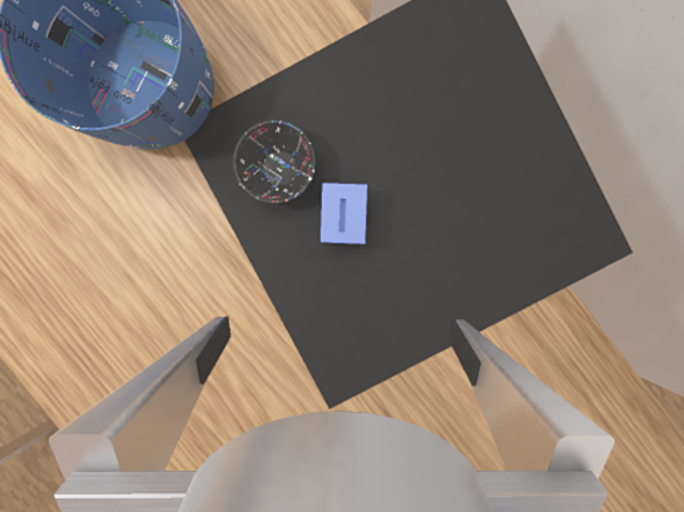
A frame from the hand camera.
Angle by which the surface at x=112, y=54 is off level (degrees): 0
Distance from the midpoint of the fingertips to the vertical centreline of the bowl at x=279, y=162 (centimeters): 15
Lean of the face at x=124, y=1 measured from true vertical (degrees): 9
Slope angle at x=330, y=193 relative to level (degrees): 0
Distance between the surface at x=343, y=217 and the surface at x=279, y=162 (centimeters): 11
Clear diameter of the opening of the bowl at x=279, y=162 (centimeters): 9
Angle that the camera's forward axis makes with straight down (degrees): 3
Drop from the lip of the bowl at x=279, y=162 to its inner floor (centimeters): 3
